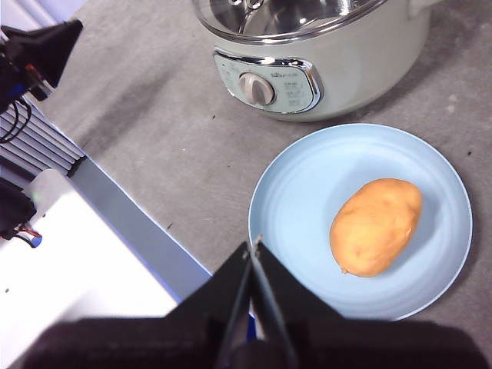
<question>How long is it, the potato at pixel [373, 227]? Tell me briefly.</question>
<answer>It's about 9.1 centimetres long.</answer>
